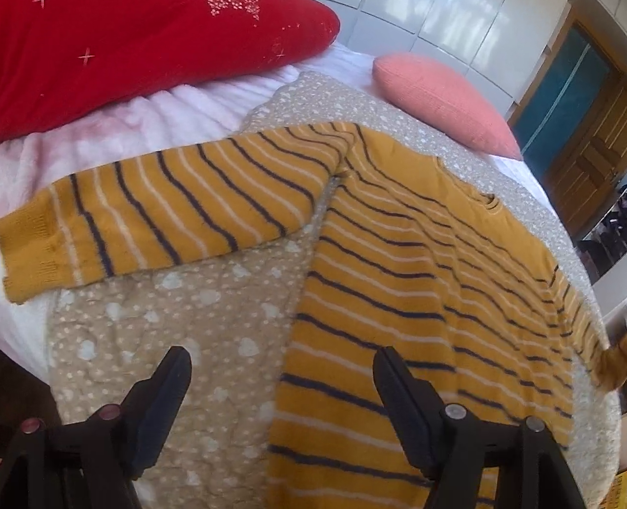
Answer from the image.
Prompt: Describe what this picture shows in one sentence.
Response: A long-sleeved, mustard-yellow striped top is spread out on a bed with red and pink cushions behind it, and black gripper fingers reach in from the bottom edge.

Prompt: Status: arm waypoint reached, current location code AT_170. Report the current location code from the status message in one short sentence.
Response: The current location code is AT_170.

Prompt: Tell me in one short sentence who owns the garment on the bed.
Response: The photo can't show who owns it.

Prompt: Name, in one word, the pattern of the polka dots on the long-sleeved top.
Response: Stripes

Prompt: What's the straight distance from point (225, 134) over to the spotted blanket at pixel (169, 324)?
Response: 24.9 cm

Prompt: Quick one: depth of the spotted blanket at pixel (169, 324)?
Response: 16.1 cm

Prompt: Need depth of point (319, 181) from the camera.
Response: 26.9 cm

